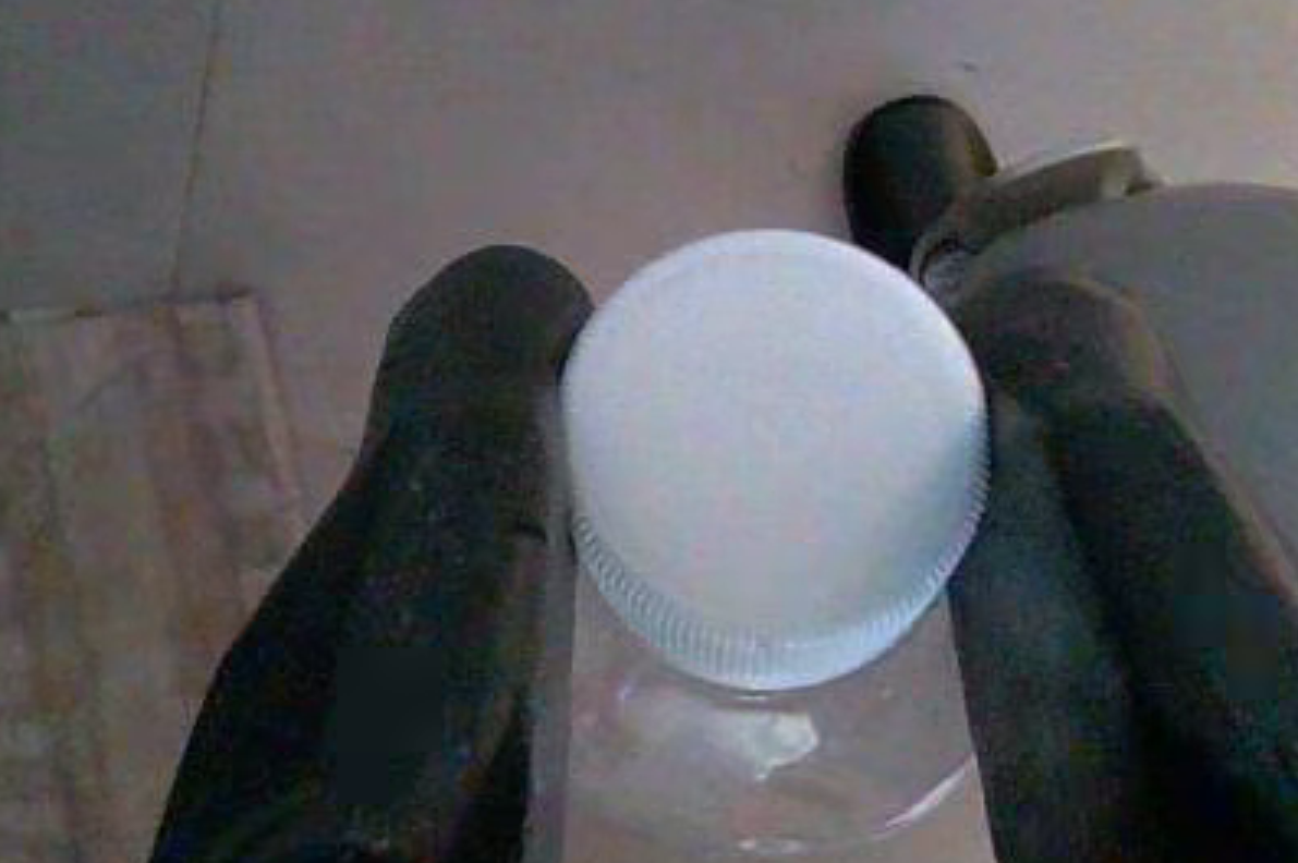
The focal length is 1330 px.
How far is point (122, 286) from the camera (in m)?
0.67
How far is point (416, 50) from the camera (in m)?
0.63
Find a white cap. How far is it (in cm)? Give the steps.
Pixel: (769, 397)
Edge pixels: (774, 233), (774, 688)
Span in pixels = 688 - 233 = 455 px
True span ≈ 3.0 cm
Depth = focal length * true span / span in pixels = 1330 * 3.0 / 455 = 8.8 cm
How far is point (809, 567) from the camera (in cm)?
8.4
